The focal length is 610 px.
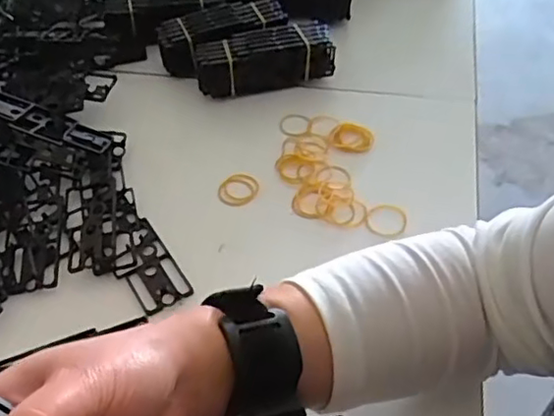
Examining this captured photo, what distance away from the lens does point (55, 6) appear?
26.73 inches

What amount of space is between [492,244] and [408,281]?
0.165ft

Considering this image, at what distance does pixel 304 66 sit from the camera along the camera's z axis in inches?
22.98

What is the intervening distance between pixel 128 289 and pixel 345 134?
0.235m

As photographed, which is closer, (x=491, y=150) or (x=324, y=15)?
(x=324, y=15)

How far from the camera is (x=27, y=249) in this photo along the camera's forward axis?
45.7cm

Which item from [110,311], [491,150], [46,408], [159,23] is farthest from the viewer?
[491,150]

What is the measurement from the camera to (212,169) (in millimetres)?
518

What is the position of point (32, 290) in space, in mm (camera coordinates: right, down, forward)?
(-181, 61, 436)

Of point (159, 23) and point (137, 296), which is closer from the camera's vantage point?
point (137, 296)

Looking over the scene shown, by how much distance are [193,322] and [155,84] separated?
37.7 centimetres

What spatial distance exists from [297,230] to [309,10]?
27.6 centimetres

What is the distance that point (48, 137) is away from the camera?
20.12 inches

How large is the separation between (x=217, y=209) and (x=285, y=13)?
0.797ft

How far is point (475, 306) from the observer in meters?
0.333

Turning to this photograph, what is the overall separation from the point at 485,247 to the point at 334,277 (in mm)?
85

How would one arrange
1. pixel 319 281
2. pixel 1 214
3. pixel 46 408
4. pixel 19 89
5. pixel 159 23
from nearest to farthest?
pixel 46 408 → pixel 319 281 → pixel 1 214 → pixel 19 89 → pixel 159 23

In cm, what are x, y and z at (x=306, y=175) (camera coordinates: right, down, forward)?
(2.4, -2.7, 51.5)

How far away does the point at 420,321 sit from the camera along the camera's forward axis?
316 millimetres

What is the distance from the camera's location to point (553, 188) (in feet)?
5.484

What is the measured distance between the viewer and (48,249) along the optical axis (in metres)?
0.462

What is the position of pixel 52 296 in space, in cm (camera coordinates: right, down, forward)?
(-16.5, 6.5, 43.1)

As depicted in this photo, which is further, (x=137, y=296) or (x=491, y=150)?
(x=491, y=150)
